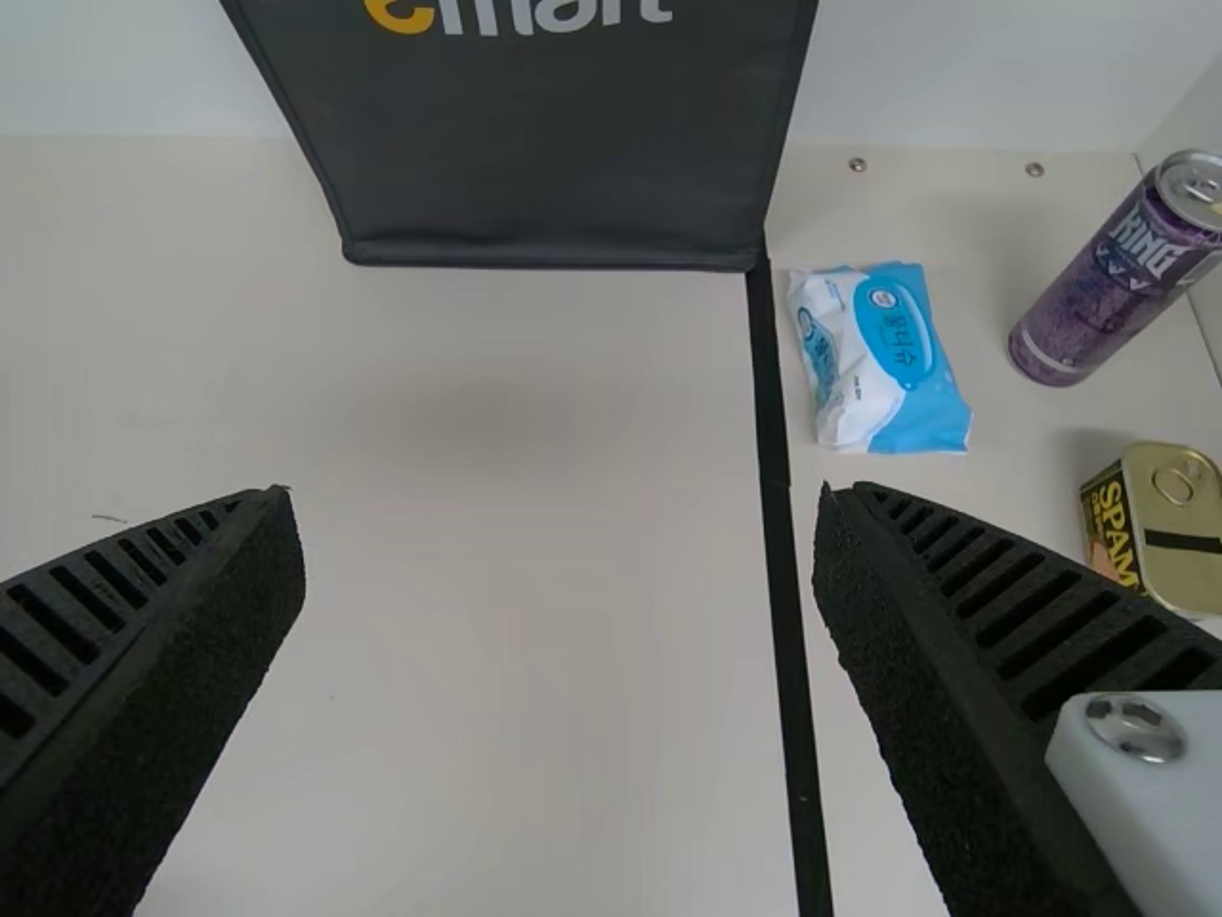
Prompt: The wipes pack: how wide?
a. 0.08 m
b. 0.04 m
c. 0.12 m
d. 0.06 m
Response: a

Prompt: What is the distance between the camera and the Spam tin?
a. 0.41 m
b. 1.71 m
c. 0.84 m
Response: a

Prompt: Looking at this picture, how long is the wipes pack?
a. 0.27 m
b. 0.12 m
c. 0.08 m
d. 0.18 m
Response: b

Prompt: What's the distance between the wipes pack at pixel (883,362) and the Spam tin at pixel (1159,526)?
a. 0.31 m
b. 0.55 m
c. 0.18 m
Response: c

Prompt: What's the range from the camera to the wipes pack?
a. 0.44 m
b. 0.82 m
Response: a

